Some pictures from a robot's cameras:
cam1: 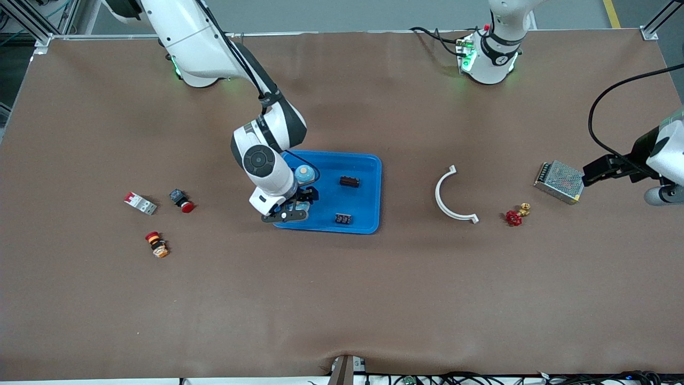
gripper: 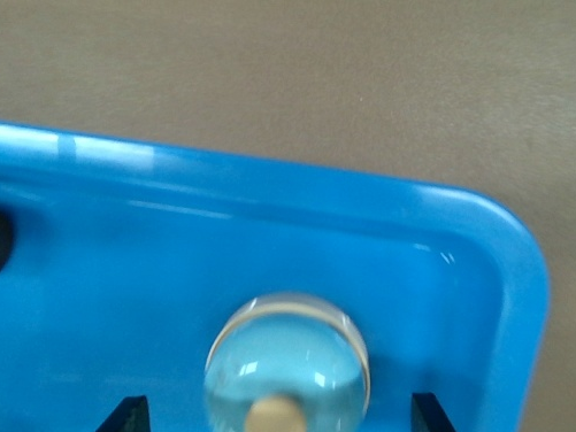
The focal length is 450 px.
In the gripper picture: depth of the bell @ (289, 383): 6 inches
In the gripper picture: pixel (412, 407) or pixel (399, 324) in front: pixel (412, 407)
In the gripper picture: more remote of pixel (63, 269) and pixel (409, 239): pixel (63, 269)
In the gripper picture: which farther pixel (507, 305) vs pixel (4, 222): pixel (4, 222)
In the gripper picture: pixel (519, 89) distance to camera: 6 inches
